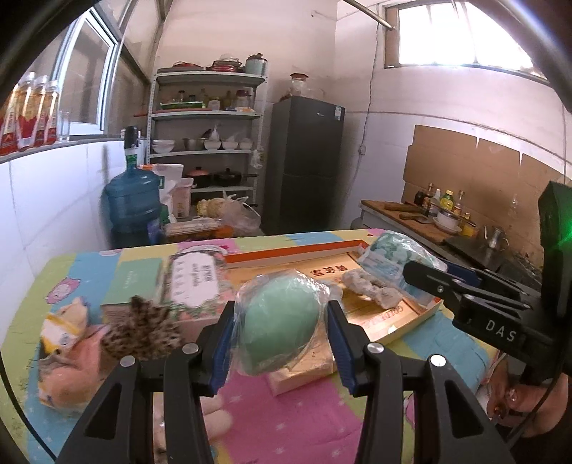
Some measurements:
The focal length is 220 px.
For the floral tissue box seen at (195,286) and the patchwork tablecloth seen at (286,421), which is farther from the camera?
The floral tissue box
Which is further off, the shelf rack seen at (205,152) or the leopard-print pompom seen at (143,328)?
The shelf rack
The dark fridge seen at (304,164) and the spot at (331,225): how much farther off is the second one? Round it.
2 feet
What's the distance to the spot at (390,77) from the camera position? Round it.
4 feet
